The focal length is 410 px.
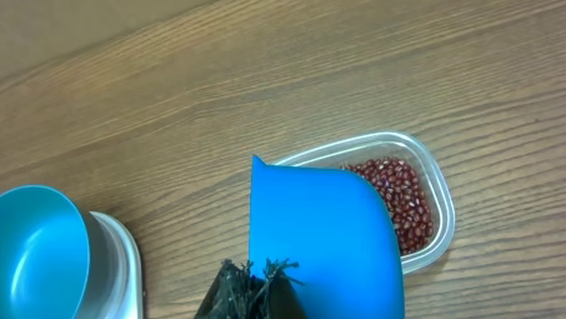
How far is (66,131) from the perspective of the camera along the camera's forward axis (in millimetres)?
532

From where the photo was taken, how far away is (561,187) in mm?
374

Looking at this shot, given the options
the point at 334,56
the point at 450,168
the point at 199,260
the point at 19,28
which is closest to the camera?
the point at 450,168

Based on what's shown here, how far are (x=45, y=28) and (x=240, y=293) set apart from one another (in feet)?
1.94

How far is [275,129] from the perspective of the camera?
460mm

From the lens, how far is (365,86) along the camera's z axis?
450 mm

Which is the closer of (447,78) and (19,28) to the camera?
(447,78)

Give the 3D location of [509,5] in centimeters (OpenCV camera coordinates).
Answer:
(24.5, -16.7, 44.1)

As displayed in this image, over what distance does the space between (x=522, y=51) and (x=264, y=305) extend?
1.473ft

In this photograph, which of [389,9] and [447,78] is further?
[389,9]

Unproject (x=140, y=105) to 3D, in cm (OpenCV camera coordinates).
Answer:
(-18.6, -7.0, 51.7)

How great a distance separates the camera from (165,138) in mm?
491

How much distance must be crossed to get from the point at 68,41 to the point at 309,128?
14.98 inches

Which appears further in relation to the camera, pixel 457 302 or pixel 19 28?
pixel 19 28

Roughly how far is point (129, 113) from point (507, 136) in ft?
1.43

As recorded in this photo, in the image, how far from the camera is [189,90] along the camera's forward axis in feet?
1.66

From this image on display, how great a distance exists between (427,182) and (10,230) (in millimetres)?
420

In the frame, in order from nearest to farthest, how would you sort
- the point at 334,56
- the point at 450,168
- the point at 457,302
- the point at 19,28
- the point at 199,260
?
the point at 457,302
the point at 450,168
the point at 199,260
the point at 334,56
the point at 19,28

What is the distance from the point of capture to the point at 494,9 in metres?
0.45

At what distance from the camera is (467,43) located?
439mm

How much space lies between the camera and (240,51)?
50.7cm

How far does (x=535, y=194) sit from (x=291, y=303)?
14.91 inches

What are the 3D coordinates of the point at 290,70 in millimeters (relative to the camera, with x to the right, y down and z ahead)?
(8, -106, 480)
